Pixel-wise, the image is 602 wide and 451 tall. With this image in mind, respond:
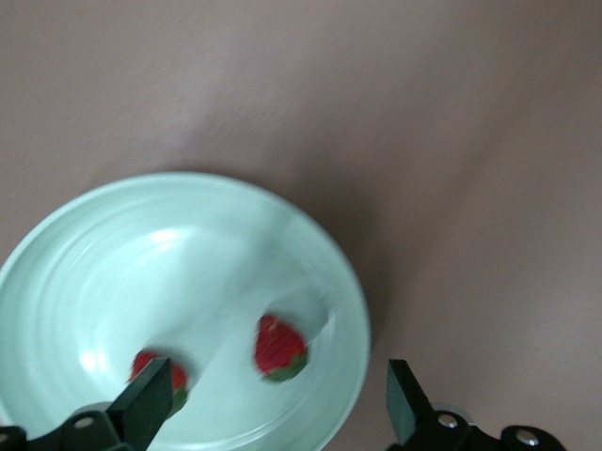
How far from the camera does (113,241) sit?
19.2 cm

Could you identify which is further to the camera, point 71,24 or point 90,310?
point 90,310

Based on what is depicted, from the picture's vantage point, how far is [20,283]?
17.9 centimetres

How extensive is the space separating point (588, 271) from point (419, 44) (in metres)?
0.187

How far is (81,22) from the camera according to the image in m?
0.176

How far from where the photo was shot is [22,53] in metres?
0.176

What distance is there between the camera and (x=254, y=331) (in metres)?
0.217

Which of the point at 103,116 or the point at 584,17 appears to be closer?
the point at 103,116

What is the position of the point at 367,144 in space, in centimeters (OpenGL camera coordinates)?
(3.6, 4.8, -20.6)

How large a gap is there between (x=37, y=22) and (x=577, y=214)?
0.323 metres

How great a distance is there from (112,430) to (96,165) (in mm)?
139

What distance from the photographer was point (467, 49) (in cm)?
20.2

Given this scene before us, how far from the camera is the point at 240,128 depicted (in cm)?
19.6

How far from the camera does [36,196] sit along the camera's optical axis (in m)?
0.190

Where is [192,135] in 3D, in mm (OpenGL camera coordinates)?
(-59, 50, -193)

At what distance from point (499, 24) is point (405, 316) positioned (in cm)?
17.8

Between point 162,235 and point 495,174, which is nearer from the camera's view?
point 162,235
